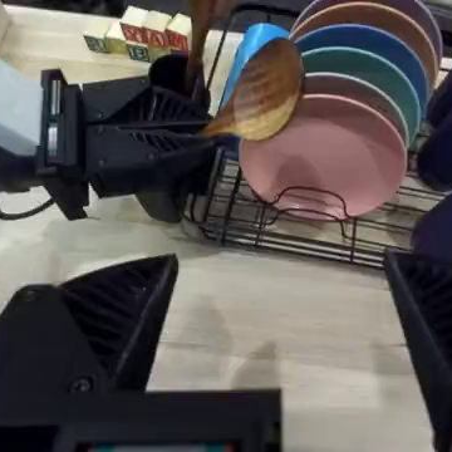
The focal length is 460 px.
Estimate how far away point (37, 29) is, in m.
0.655
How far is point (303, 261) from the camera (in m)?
0.532
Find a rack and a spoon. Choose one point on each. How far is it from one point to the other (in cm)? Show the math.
Rack: pixel (371, 239), depth ≈ 54.8 cm
Spoon: pixel (258, 92), depth ≈ 33.0 cm
Gap across the image ≈ 17.2 cm
Depth gap = 54.8 − 33.0 = 21.8 cm
Total distance = √(gap across the image² + depth gap²) = √(17.2² + 21.8²) = 27.8 cm
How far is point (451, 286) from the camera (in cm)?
15.1
